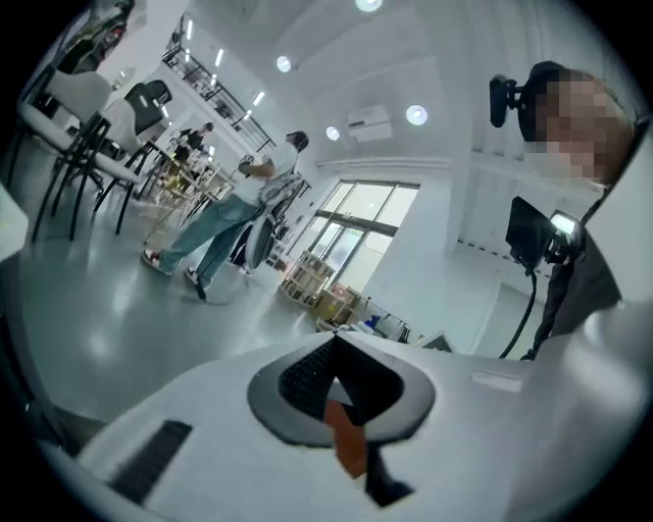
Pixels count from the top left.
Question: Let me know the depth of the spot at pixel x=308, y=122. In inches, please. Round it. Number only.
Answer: 195

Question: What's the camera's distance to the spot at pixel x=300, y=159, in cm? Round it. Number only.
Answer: 593

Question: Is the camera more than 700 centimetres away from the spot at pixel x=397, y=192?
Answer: no

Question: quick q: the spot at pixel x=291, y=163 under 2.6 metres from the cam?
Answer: yes

